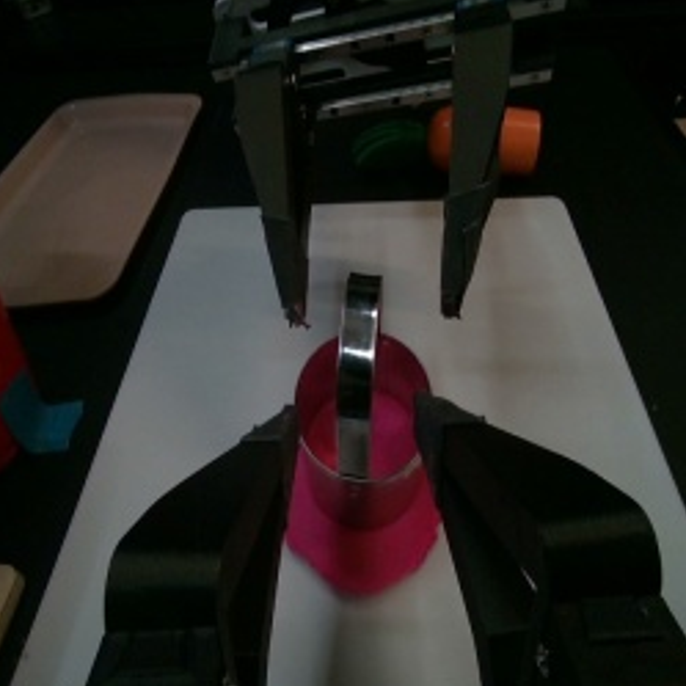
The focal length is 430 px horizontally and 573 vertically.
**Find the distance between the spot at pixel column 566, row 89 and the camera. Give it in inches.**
about 15.3 in

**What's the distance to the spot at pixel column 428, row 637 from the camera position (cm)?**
about 16.4 cm

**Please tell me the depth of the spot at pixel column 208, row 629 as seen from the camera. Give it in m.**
about 0.069 m

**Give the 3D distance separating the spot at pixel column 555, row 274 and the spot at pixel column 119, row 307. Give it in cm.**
about 27.3 cm

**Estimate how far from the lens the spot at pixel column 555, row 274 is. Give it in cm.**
about 26.6 cm

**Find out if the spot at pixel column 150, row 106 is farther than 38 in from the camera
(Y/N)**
N

